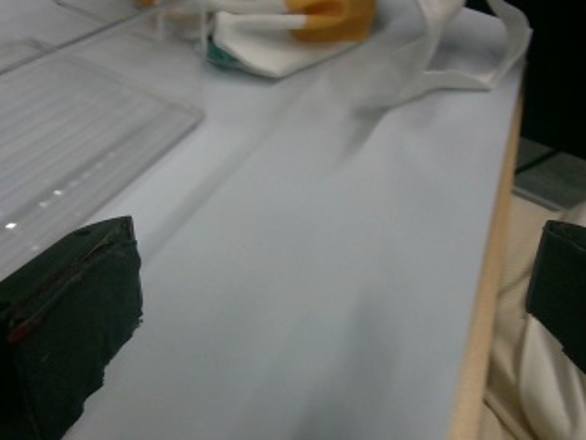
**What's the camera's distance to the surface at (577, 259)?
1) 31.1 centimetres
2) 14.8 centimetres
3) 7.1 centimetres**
3

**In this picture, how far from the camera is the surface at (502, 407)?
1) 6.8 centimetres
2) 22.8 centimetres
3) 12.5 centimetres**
2

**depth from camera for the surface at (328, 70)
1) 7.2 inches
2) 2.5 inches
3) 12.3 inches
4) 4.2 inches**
3

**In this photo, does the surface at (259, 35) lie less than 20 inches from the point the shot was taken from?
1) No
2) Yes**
2

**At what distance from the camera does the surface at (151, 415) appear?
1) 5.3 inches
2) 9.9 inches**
1

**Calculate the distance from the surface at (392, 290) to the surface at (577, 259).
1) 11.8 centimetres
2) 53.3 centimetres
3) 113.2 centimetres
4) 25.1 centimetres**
1

